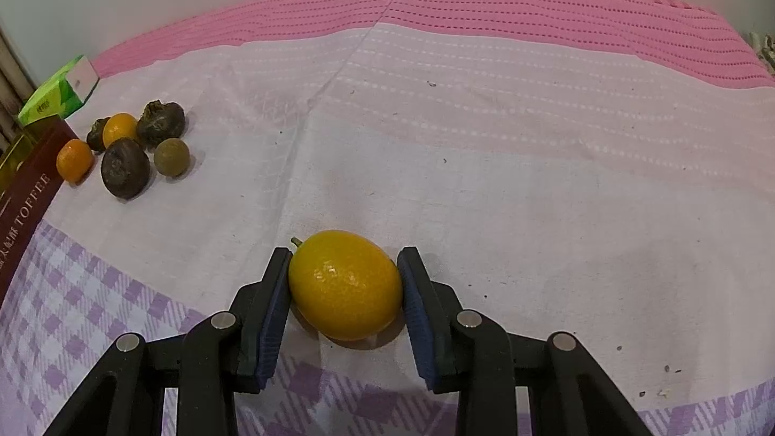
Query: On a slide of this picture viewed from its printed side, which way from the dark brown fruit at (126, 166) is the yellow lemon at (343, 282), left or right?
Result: Right.
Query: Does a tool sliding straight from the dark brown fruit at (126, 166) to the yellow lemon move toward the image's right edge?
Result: Yes.
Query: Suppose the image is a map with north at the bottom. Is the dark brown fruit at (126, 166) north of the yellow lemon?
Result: No.
